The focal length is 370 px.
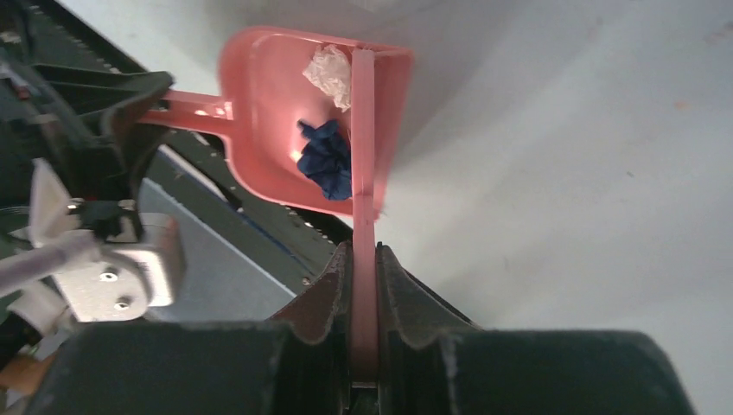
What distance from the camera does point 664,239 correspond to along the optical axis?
0.232 meters

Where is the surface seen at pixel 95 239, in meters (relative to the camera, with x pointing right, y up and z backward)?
(-0.108, -0.013, -0.145)

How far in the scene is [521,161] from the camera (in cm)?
24.3

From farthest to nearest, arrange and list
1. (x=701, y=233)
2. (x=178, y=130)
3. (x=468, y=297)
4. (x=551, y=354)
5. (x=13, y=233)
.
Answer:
1. (x=178, y=130)
2. (x=468, y=297)
3. (x=701, y=233)
4. (x=13, y=233)
5. (x=551, y=354)

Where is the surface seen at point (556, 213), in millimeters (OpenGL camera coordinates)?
(128, -4, -254)

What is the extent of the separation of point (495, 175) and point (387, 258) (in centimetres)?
16.1

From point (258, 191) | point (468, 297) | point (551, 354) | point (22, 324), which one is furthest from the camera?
point (22, 324)

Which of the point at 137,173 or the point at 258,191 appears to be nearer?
the point at 137,173

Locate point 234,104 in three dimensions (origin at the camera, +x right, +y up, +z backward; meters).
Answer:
(-0.098, 0.075, -0.270)

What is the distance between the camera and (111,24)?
0.329 meters

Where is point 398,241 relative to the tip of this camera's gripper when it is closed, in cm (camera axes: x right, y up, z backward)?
(2.7, -1.3, -18.4)

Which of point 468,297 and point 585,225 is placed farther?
point 468,297

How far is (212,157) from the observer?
14.66 inches

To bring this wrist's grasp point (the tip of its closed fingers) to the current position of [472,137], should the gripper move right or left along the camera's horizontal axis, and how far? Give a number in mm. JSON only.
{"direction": "right", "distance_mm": 70}

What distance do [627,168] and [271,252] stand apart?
0.338m

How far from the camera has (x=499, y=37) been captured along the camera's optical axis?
20.8cm

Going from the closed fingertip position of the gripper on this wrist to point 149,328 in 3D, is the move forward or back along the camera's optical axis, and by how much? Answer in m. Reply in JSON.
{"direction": "back", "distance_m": 0.116}

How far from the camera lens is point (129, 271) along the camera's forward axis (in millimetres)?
155

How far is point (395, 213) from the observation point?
0.316 metres

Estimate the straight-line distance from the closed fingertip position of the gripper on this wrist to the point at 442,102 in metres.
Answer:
0.136

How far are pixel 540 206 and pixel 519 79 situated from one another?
89 mm

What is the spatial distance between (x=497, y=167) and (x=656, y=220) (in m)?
0.101

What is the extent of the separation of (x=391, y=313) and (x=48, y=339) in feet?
3.890

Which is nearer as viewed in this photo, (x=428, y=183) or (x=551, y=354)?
(x=551, y=354)

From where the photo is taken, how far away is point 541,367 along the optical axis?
31 mm

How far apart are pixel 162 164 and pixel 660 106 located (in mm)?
441

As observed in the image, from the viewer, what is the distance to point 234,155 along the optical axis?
28.5 centimetres
